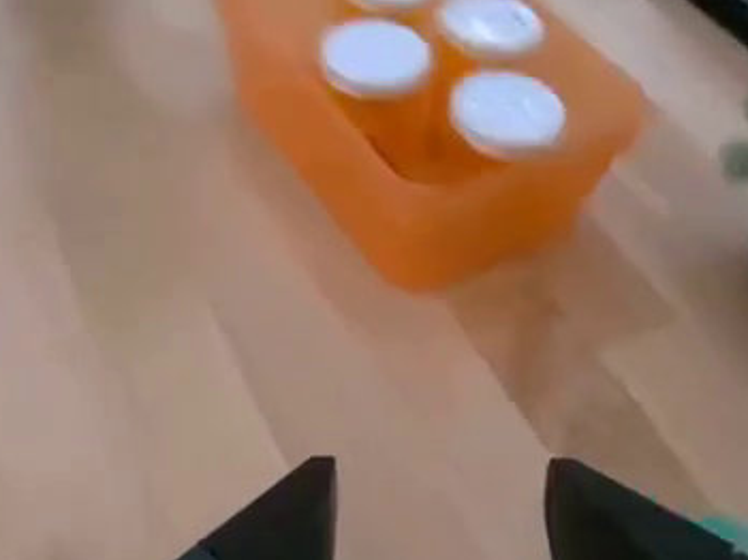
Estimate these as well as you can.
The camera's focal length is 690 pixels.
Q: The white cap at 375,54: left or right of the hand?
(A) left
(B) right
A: A
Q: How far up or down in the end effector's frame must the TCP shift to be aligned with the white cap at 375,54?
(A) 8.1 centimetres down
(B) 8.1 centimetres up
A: B
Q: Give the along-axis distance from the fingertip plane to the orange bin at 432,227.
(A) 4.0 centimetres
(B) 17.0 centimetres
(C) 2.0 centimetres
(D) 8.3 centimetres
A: B
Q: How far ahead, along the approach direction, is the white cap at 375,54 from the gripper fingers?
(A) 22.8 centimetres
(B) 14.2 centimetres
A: A
